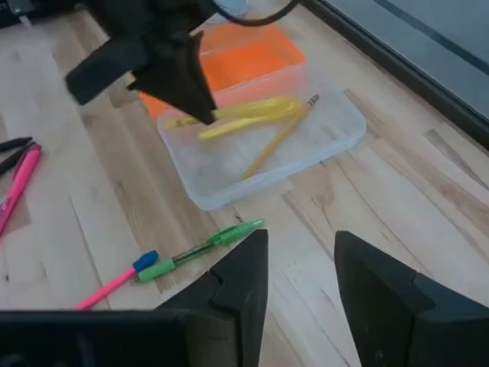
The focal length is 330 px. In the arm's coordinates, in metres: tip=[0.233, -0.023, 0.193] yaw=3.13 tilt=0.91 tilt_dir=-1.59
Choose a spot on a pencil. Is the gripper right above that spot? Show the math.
Pencil: at (303, 113)
Where the gripper would land: (283, 335)
Gap right in the image ~ 0.030 m
Gap up in the image ~ 0.262 m
Image right, in the arm's axes = (cos(yaw), sin(yaw)) = (cos(3.13), sin(3.13)) = (-1.000, 0.012)
Image up, in the arm's axes = (-sin(yaw), cos(yaw)) = (-0.012, -1.000)
Move = gap right * image right + gap up * image up = 0.030 * (-1.000, 0.012) + 0.262 * (-0.012, -1.000) = (-0.033, -0.262) m
New position = tip + move = (0.233, -0.023) + (-0.033, -0.262) = (0.200, -0.285) m
Distance to move = sqrt((-0.033)**2 + (-0.262)**2) = 0.264 m
Lined up (within 0.02 m)? 0.264 >= 0.02, so no
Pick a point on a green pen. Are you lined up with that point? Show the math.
Green pen: at (160, 266)
Where the gripper would land: (283, 335)
Gap right in the image ~ -0.118 m
Gap up in the image ~ 0.060 m
Image right, in the arm's axes = (cos(yaw), sin(yaw)) = (cos(3.13), sin(3.13)) = (-1.000, 0.012)
Image up, in the arm's axes = (-sin(yaw), cos(yaw)) = (-0.012, -1.000)
Move = gap right * image right + gap up * image up = -0.118 * (-1.000, 0.012) + 0.060 * (-0.012, -1.000) = (0.117, -0.061) m
New position = tip + move = (0.233, -0.023) + (0.117, -0.061) = (0.350, -0.084) m
Distance to move = sqrt(0.117**2 + (-0.061)**2) = 0.132 m
Lined up (within 0.02 m)? 0.132 >= 0.02, so no
